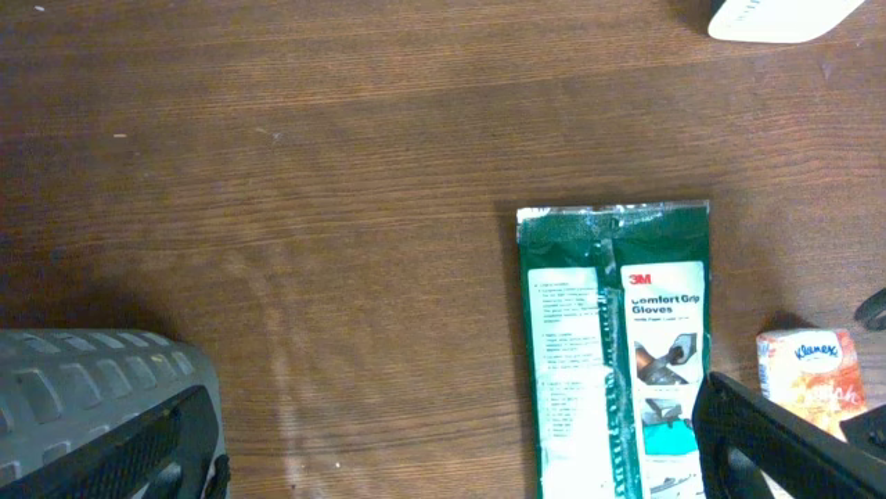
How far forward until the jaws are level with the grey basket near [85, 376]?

~10.1 cm

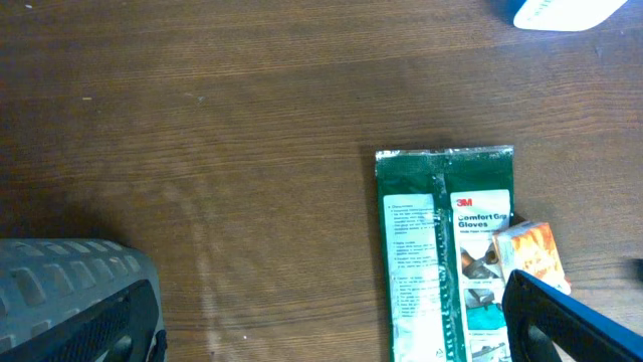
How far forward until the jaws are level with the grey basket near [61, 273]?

~10.1 cm

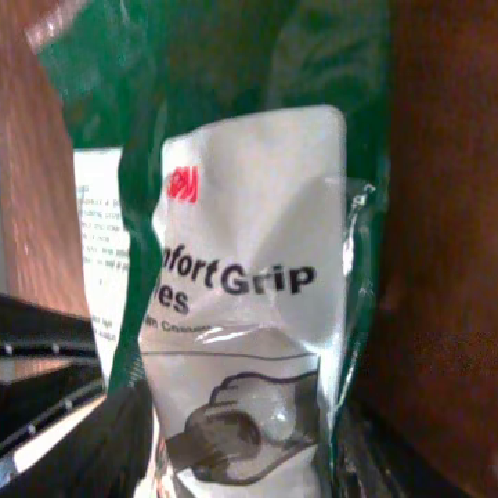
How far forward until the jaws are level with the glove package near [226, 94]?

~1.9 cm

